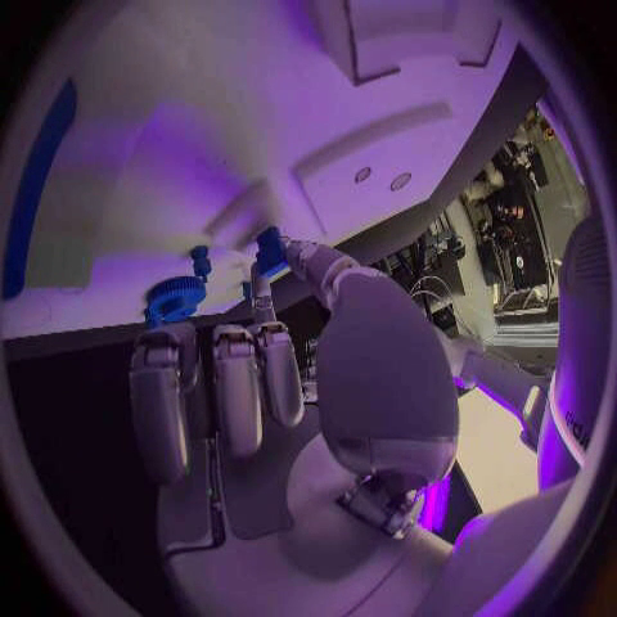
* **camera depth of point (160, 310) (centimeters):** 14
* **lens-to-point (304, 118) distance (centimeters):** 6
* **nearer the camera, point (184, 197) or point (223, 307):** point (184, 197)
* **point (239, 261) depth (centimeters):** 17
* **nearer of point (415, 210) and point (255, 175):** point (255, 175)
